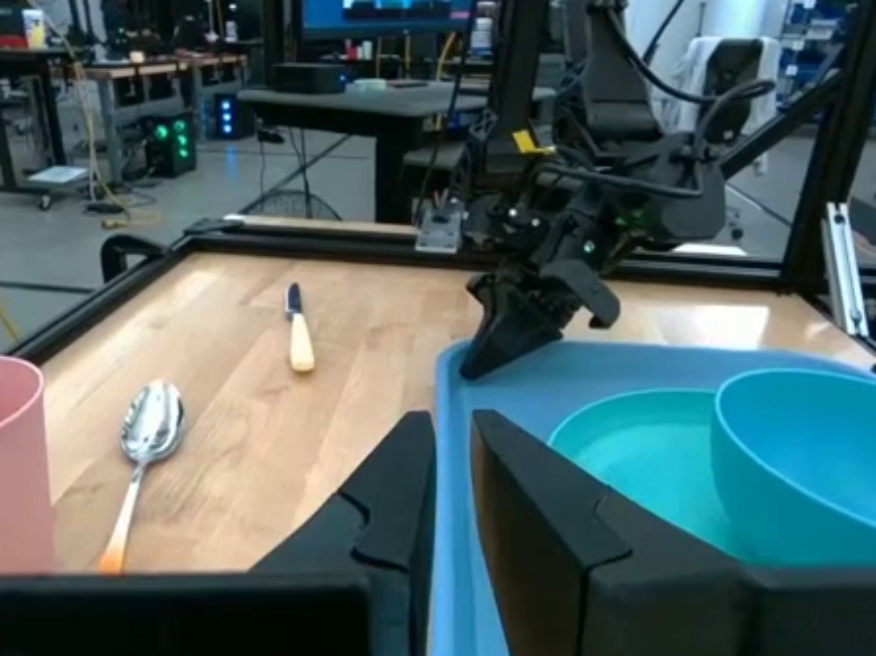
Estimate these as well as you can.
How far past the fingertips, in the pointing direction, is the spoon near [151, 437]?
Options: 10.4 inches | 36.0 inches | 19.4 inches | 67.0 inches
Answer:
10.4 inches
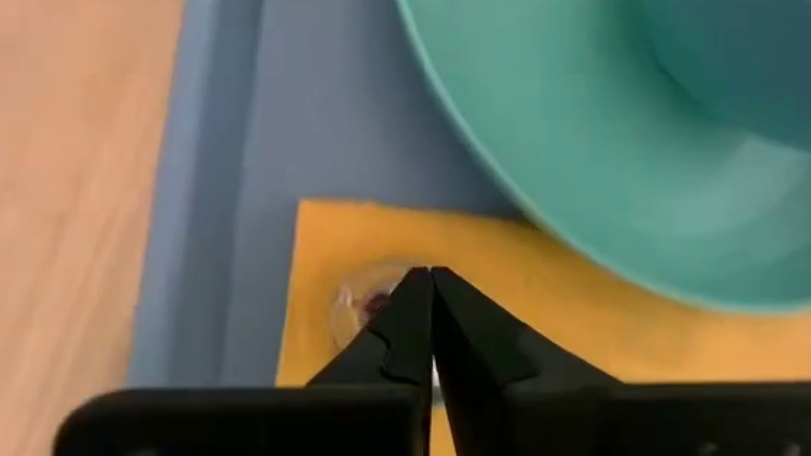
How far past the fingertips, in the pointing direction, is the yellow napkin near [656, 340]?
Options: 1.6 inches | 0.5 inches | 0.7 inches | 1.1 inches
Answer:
1.6 inches
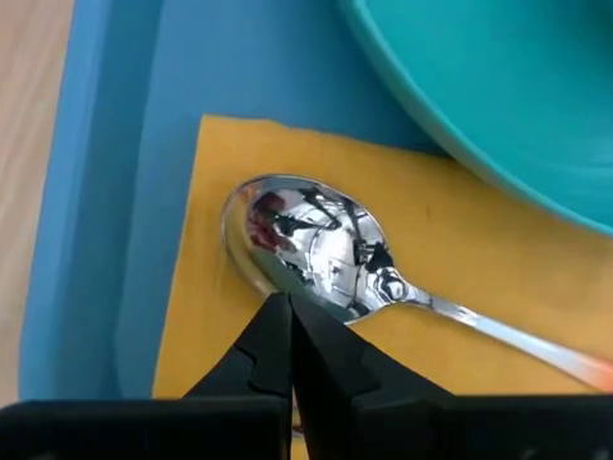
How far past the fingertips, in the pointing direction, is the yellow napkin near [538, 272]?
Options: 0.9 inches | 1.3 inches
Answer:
1.3 inches
